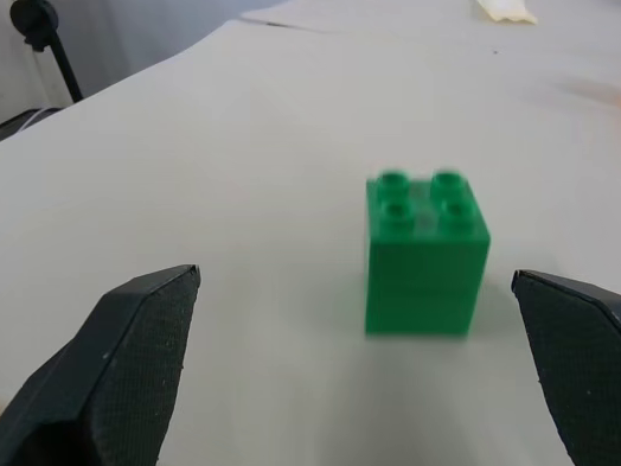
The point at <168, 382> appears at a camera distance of 0.080 meters.
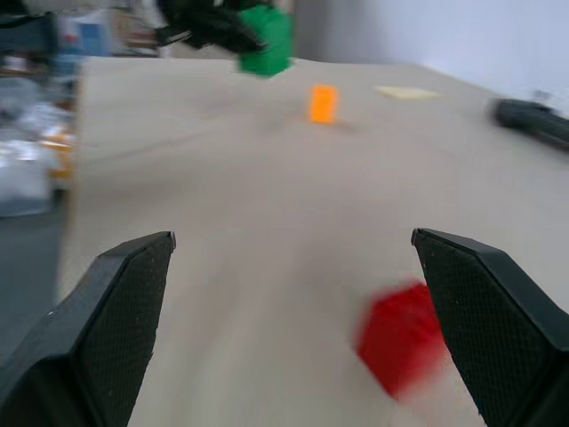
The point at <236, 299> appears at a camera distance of 0.196 meters.
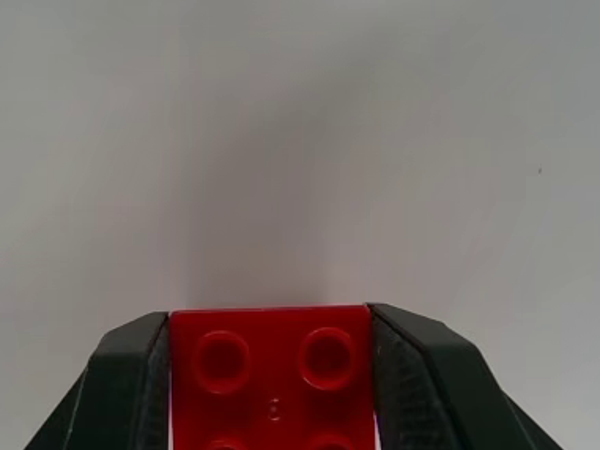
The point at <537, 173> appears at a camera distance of 0.148 meters.
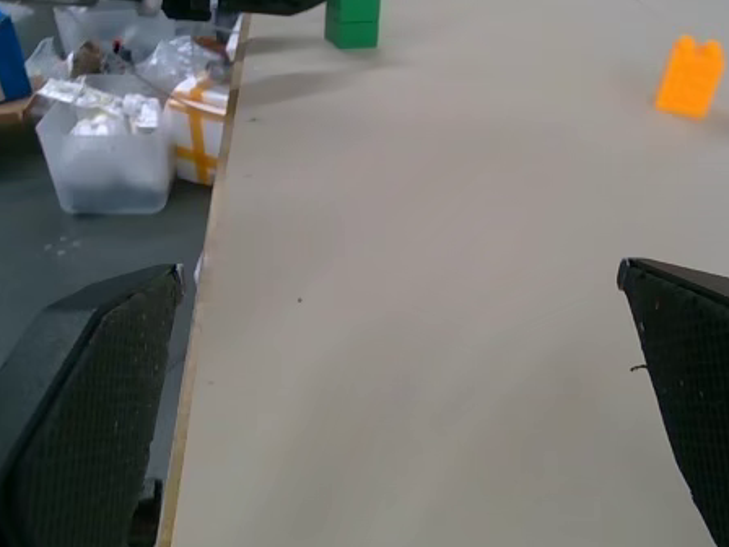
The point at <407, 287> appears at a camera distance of 0.242 meters.
